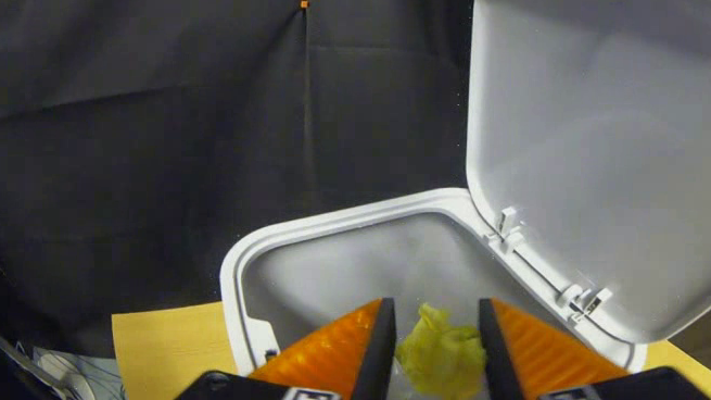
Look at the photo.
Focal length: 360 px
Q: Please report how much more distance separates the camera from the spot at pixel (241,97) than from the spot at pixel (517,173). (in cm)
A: 44.1 centimetres
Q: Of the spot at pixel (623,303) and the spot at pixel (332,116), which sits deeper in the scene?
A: The spot at pixel (332,116)
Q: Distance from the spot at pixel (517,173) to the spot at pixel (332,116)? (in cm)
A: 54.1 centimetres
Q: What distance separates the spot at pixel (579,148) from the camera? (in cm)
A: 17.6 centimetres
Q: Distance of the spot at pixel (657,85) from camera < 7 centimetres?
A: No
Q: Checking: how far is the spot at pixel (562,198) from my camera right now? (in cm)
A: 20.6 centimetres
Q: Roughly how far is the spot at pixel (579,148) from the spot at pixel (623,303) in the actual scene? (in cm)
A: 12.2 centimetres
